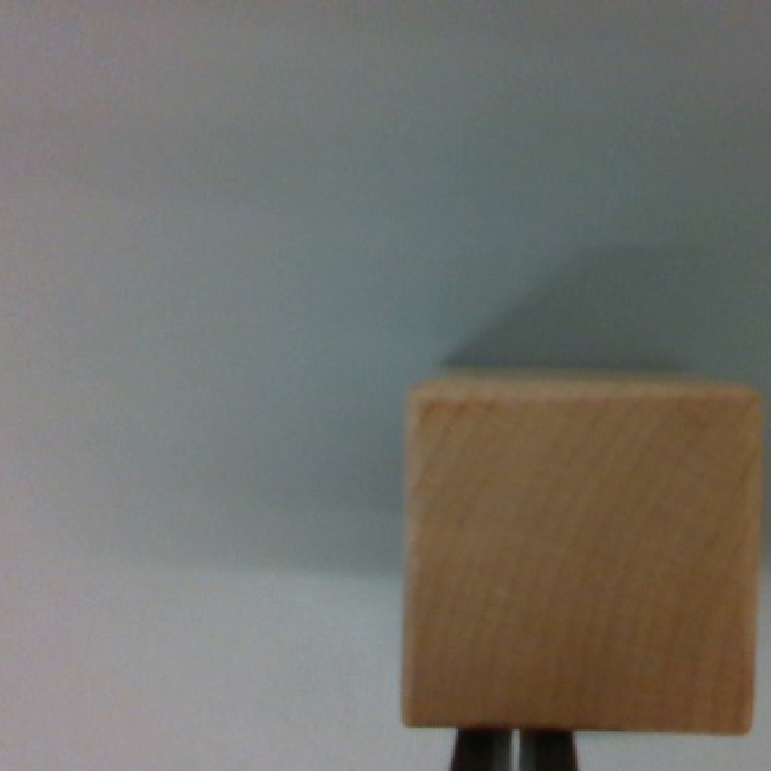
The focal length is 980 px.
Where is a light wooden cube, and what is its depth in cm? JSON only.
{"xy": [582, 554], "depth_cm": 12.1}
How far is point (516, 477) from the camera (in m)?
0.120
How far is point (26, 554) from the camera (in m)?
0.162
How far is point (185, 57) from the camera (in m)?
0.155
